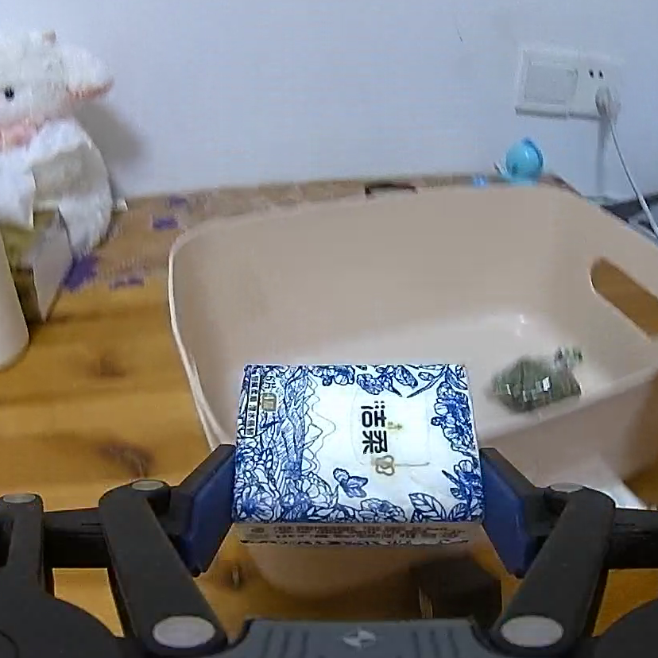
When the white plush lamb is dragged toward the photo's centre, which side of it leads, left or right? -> right
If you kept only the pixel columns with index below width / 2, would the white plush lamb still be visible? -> yes
